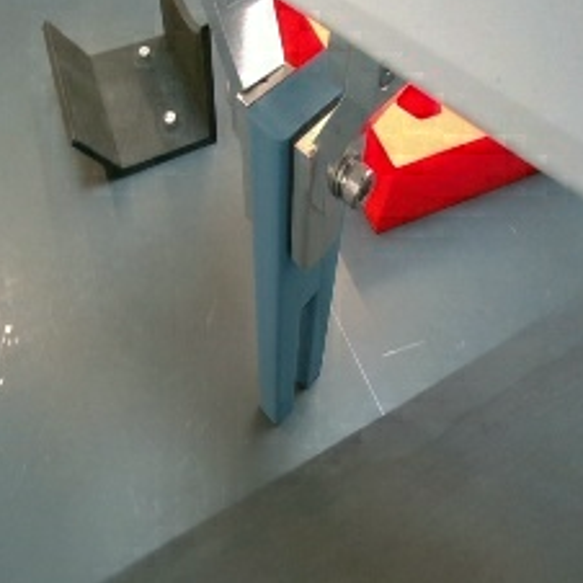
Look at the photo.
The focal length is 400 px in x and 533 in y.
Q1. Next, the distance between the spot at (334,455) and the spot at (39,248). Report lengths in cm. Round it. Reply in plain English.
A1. Straight-line distance, the spot at (334,455) to the spot at (39,248): 22 centimeters.

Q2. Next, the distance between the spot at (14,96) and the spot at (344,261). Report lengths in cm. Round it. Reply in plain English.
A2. Straight-line distance, the spot at (14,96) to the spot at (344,261): 30 centimeters.

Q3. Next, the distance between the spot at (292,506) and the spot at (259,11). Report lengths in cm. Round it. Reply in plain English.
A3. Straight-line distance, the spot at (292,506) to the spot at (259,11): 16 centimeters.

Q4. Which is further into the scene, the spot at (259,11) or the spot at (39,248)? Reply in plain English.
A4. Between the spot at (39,248) and the spot at (259,11), the one that lies farther from the camera is the spot at (39,248).

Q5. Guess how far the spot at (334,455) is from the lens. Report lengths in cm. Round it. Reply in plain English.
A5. The spot at (334,455) is at a depth of 22 centimeters.

